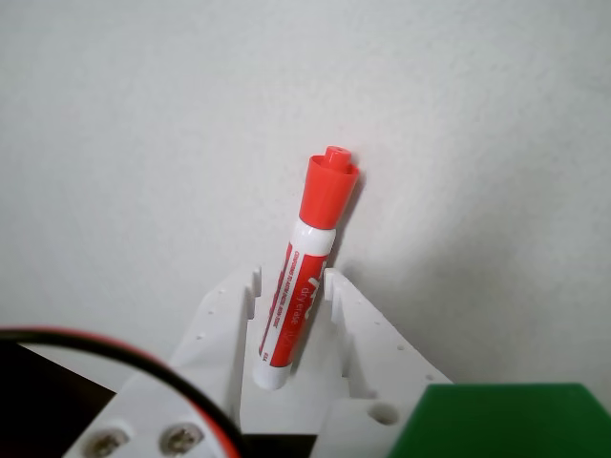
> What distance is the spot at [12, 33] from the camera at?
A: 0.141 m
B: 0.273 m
A
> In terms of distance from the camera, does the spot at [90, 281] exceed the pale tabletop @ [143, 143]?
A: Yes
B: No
A
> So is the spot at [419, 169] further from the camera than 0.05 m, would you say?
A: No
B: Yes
B
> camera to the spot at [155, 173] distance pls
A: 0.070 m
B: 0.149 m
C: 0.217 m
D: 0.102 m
B
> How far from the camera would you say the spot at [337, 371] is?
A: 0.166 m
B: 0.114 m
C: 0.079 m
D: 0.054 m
A
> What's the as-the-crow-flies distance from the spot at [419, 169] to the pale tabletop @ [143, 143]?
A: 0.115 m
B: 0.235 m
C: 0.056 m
A
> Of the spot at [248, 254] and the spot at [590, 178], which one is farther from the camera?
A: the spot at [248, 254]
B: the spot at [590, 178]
A
